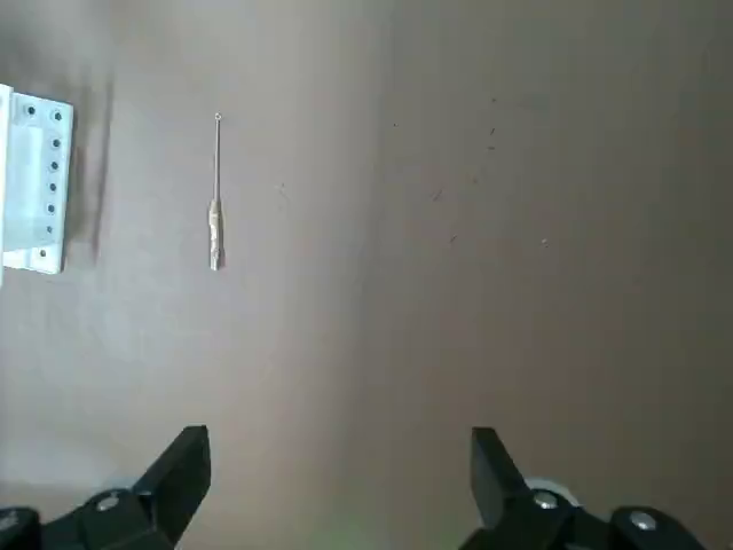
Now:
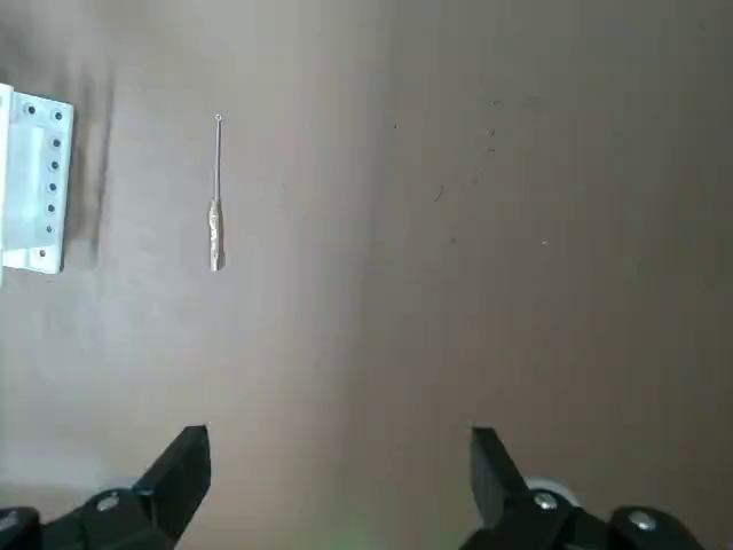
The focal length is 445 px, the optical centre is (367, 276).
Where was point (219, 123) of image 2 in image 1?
[218, 122]
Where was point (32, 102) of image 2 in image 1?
[32, 103]
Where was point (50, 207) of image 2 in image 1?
[51, 208]
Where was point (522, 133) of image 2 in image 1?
[522, 133]
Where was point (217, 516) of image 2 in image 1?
[217, 515]
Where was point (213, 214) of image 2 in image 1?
[213, 214]
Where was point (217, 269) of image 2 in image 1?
[216, 269]
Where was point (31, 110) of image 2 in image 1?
[31, 111]
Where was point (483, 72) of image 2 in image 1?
[483, 73]
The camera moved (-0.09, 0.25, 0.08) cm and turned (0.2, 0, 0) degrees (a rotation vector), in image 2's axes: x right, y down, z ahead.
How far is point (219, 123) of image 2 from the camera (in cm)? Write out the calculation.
Match in image 1: (218, 122)
Lens distortion: small
Corrected for the turn = (218, 122) rotated by (-0.2, 0, 0) degrees = (218, 124)
Disparity in x = 218 - 219 = -1 px, too small to triangulate
Depth by eye ≈ 54.6 cm
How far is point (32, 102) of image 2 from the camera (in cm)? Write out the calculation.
Match in image 1: (32, 103)
Lens distortion: small
Corrected for the turn = (32, 103) rotated by (-0.2, 0, 0) degrees = (32, 105)
Disparity in y = 105 - 102 = 3 px, too small to triangulate
Depth by eye ≈ 54.1 cm
